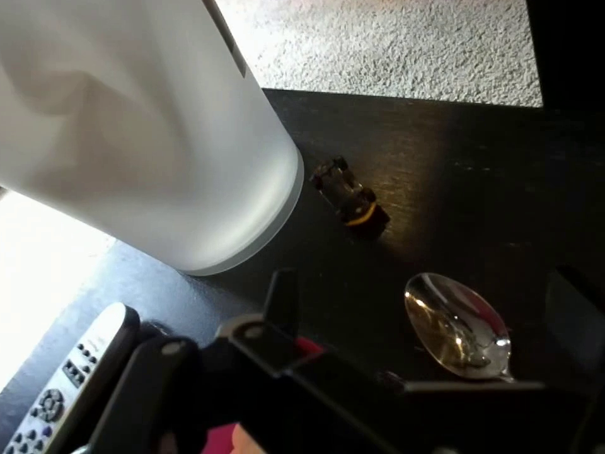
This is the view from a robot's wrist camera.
Estimate the distance from the camera to the remote at (68, 384). In millimeters, please. 372
Estimate the distance from the camera to the shiny spoon at (455, 328). In millimeters, please. 248
Estimate the distance from the camera to point (102, 39). In millimeters, please. 254
